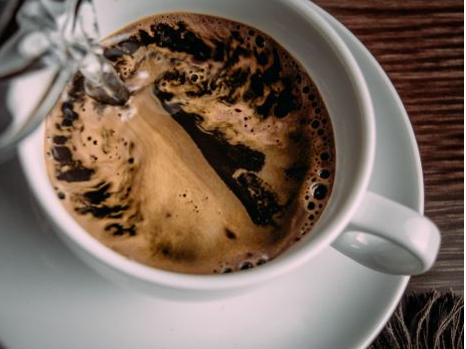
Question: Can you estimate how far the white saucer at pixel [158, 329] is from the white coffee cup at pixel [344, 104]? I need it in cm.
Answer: 8.5

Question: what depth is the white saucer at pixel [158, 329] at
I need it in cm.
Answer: 34.3

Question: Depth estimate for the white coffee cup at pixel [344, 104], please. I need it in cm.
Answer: 33.4

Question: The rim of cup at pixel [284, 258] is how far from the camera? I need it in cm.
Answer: 30.9

